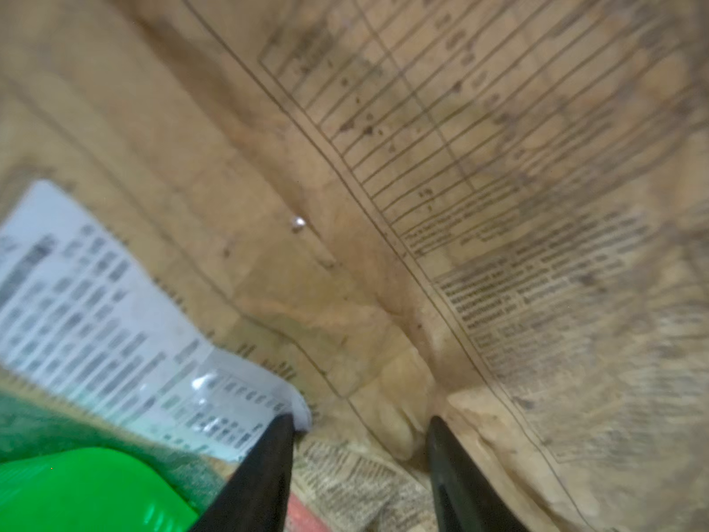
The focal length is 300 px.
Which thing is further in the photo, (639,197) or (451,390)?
(451,390)

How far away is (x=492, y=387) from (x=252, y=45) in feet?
0.366

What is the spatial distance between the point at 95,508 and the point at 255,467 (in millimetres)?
137

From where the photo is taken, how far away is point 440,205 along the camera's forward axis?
7.5 centimetres

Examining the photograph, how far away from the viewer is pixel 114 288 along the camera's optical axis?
73mm

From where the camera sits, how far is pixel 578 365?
9.0cm

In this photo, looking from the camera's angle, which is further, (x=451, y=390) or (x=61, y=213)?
(x=451, y=390)

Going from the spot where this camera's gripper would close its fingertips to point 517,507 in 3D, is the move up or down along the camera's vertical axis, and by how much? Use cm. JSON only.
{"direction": "down", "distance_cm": 3.9}

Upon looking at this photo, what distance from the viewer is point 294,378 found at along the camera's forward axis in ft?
0.294

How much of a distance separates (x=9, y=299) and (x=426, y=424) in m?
0.115

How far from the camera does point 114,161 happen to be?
6.5 cm

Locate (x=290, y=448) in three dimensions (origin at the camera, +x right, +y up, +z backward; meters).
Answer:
(-0.018, -0.047, -0.083)

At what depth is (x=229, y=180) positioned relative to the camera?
0.233 ft

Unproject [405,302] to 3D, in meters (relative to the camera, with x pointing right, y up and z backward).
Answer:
(0.015, -0.010, -0.088)

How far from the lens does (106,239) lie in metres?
0.069

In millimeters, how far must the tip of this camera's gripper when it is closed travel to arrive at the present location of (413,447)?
18

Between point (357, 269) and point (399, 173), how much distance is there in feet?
0.090

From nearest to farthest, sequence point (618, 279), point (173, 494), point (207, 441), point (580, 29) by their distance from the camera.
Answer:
point (580, 29) < point (618, 279) < point (207, 441) < point (173, 494)

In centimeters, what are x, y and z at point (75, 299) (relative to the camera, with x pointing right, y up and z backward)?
(-6.6, -0.7, -7.2)

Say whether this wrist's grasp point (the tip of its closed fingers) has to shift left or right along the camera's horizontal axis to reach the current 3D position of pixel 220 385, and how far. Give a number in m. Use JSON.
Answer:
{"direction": "left", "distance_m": 0.042}

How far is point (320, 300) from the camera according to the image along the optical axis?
84 mm

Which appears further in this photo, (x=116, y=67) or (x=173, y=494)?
(x=173, y=494)

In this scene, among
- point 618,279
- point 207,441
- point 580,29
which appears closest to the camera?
point 580,29

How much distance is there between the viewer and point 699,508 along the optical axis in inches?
4.26

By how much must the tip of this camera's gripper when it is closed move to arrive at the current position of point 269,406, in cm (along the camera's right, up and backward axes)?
(-2.8, 0.9, 0.4)

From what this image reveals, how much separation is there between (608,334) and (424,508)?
8.8 cm

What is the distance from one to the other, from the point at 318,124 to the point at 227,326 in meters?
0.055
